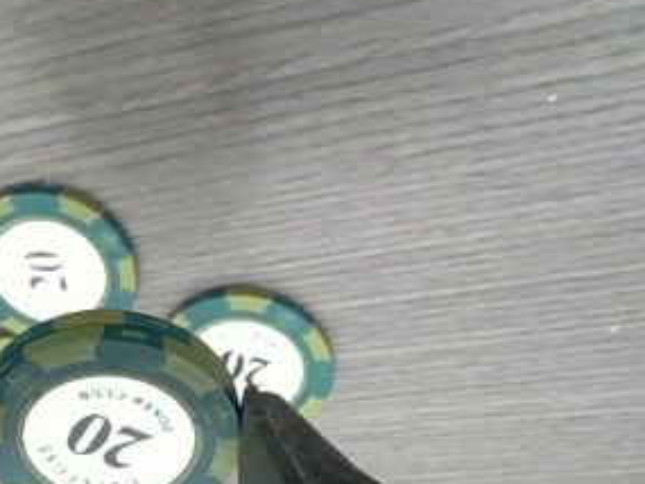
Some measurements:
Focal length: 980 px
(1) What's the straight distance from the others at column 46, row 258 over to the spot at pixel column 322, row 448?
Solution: 11.2 cm
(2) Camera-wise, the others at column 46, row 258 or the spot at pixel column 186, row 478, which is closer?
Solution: The spot at pixel column 186, row 478
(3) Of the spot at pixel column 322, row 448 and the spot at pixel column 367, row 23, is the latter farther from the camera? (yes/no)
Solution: Yes
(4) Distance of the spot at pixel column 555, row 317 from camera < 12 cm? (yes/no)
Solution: No
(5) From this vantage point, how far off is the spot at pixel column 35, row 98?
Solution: 19.1 cm
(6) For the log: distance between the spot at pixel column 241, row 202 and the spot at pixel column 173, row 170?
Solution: 1.5 cm
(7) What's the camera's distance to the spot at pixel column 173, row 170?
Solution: 19.8 cm
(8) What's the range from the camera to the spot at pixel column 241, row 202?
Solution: 20.2 cm
